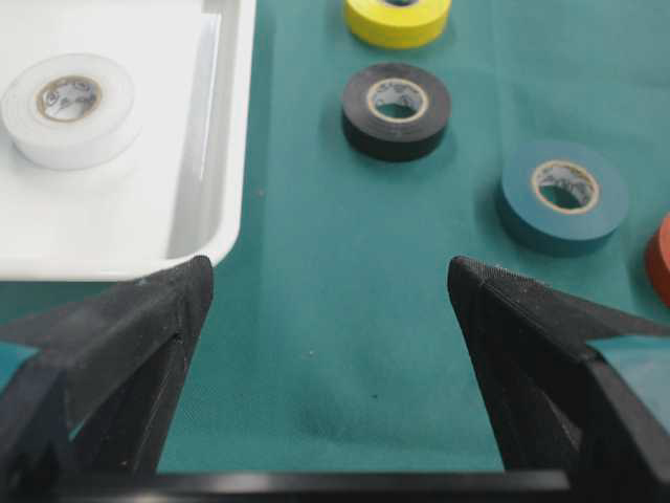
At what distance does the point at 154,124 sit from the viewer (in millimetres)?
416

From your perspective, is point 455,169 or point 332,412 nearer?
point 332,412

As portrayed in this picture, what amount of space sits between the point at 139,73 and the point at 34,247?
14.2cm

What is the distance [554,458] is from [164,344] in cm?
7.9

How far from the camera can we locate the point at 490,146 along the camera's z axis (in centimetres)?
41.6

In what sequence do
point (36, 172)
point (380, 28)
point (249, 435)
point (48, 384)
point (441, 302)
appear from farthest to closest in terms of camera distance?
point (380, 28)
point (36, 172)
point (441, 302)
point (249, 435)
point (48, 384)

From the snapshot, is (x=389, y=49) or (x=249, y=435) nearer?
(x=249, y=435)

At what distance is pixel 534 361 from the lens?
0.387 feet

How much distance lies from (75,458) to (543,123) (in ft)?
1.285

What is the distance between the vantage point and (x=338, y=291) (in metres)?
0.354

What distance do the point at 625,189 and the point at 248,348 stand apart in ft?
0.744

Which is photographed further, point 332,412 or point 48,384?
point 332,412

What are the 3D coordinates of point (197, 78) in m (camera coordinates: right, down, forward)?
(-0.088, -0.113, 0.440)

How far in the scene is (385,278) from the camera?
36.0 cm

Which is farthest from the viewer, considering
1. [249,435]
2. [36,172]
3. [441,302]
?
[36,172]

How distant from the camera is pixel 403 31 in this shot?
449 mm

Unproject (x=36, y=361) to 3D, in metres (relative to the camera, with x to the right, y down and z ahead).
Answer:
(-0.041, 0.015, 0.093)

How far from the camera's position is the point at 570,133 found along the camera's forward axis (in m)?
0.424

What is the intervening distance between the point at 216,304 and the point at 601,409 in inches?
10.58

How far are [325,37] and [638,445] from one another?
1.361ft

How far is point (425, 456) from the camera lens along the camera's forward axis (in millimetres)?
308

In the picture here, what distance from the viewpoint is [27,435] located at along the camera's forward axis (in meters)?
0.090

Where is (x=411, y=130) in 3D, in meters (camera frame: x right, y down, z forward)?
(0.048, -0.071, 0.395)
